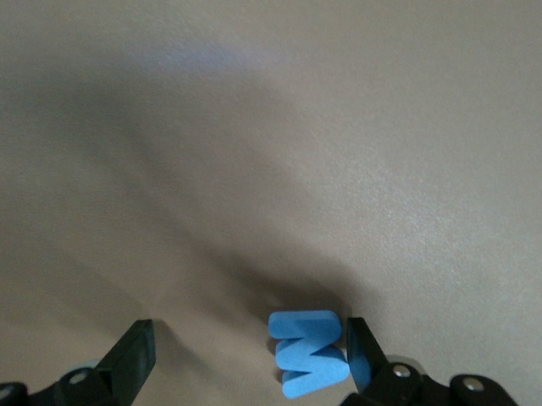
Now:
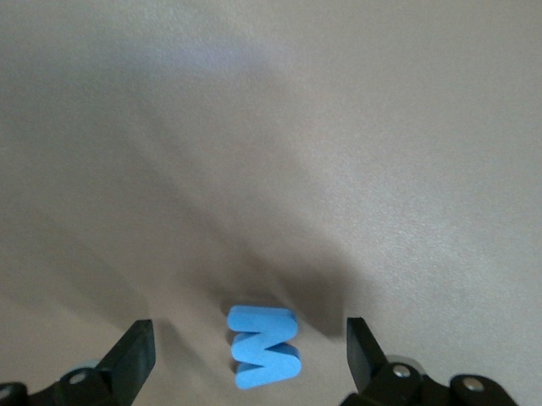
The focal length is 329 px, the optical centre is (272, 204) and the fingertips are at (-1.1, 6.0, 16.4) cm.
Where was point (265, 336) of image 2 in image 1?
[309, 341]
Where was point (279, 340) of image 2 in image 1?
[323, 344]
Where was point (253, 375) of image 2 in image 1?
[300, 382]
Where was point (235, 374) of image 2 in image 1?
[280, 383]
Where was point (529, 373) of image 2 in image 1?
out of view
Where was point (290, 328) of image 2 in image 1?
[334, 330]
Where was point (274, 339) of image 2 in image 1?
[318, 343]
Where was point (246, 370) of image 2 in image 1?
[292, 379]
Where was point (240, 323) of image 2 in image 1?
[281, 330]
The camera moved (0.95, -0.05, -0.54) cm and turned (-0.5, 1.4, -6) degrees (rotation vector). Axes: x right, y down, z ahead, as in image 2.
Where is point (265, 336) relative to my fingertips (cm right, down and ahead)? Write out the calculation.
Match in image 1: (309, 341)
Lens distortion: small
Without the rotation = (309, 341) rotated by (0.5, -1.4, 6) degrees = (286, 340)
Shift in x = 286 - 265 = 21 px
Pixels from centre = 286 - 272 = 14 px
Depth = (focal length * move right - pixels from centre * move ahead) / shift = (329 * 0.95 - 14 * (-0.54)) / 21 = (312.55 - (-7.56)) / 21 = 320.11 / 21 = 15.2 cm
Right of the camera = (x - centre x) * depth / focal length = (265 - 272) * 15.2 / 329 = -0.3 cm
Down from the camera = (y - centre y) * depth / focal length = (336 - 204) * 15.2 / 329 = 6.1 cm
Offset = (right, down, depth) - fingertips = (-0.3, 6.1, 15.2) - (-1.1, 6.0, 16.4) = (0.8, 0.1, -1.2) cm
If I closed now, would that point be between the fingertips? yes
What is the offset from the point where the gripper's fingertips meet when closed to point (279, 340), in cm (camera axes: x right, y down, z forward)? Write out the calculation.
Match in image 1: (323, 344)
Lens distortion: small
Without the rotation = (323, 344) rotated by (0.5, -1.4, 6) degrees = (300, 344)
Shift in x = 300 - 279 = 21 px
Pixels from centre = 300 - 272 = 28 px
Depth = (focal length * move right - pixels from centre * move ahead) / shift = (329 * 0.95 - 28 * (-0.54)) / 21 = (312.55 - (-15.12)) / 21 = 327.67 / 21 = 15.6 cm
Right of the camera = (x - centre x) * depth / focal length = (279 - 272) * 15.6 / 329 = 0.3 cm
Down from the camera = (y - centre y) * depth / focal length = (340 - 204) * 15.6 / 329 = 6.4 cm
Offset = (right, down, depth) - fingertips = (0.3, 6.4, 15.6) - (-1.1, 6.0, 16.4) = (1.4, 0.4, -0.8) cm
If I closed now, would that point be between the fingertips? yes
